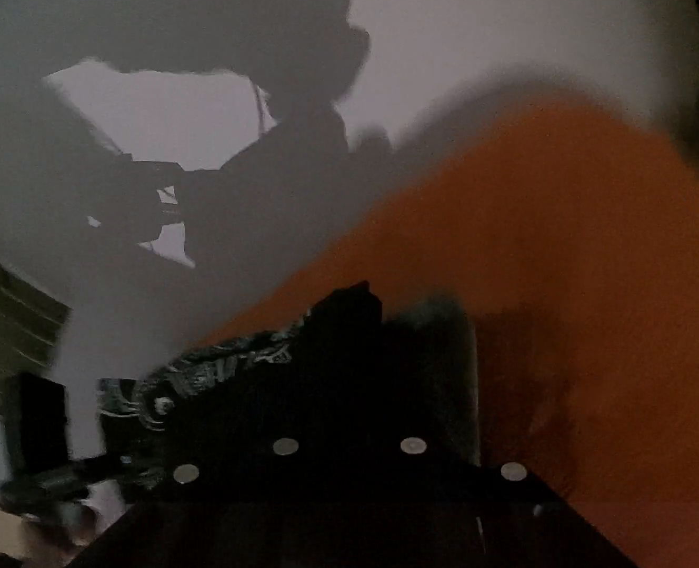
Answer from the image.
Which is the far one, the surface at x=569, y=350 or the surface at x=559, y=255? It's the surface at x=559, y=255.
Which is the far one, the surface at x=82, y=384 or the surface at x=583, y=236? It's the surface at x=82, y=384.
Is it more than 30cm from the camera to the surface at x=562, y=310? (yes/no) no
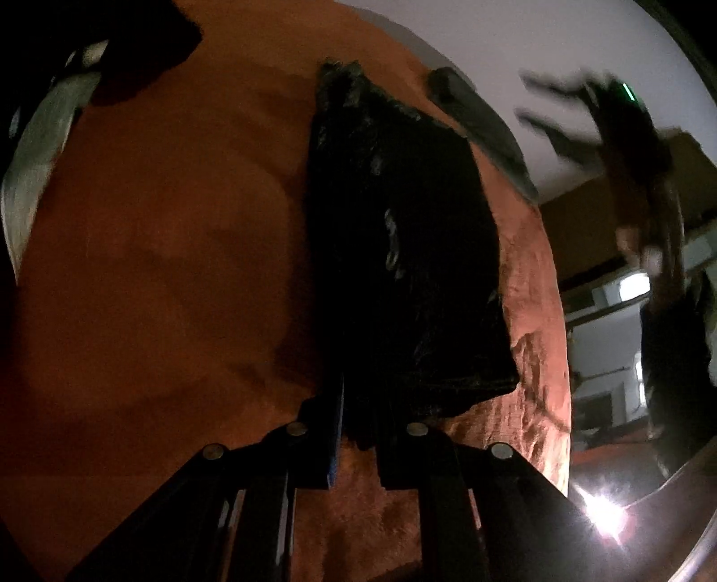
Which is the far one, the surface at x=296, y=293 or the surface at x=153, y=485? It's the surface at x=296, y=293.
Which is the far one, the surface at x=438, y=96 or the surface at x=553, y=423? It's the surface at x=438, y=96.
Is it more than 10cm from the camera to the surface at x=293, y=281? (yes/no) yes
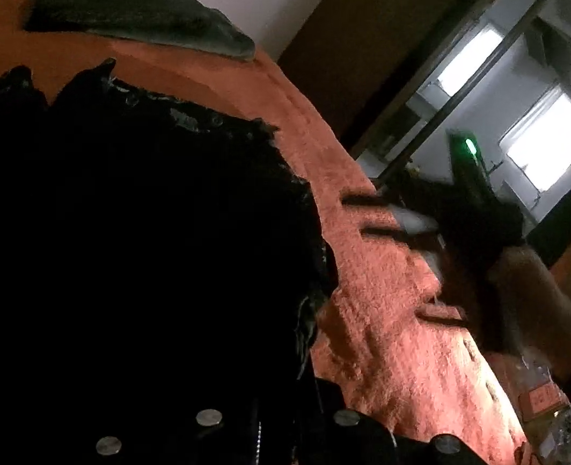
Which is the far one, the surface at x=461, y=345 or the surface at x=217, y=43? It's the surface at x=217, y=43.
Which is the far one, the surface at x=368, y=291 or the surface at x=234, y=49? It's the surface at x=234, y=49.
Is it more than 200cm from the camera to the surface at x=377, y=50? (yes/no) no
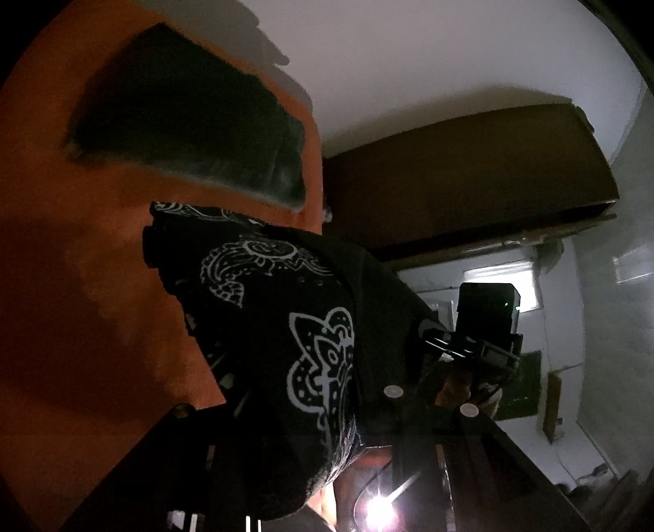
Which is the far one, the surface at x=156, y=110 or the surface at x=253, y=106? It's the surface at x=253, y=106.
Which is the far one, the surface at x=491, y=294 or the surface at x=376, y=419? It's the surface at x=491, y=294.
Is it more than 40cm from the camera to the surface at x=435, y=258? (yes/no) yes
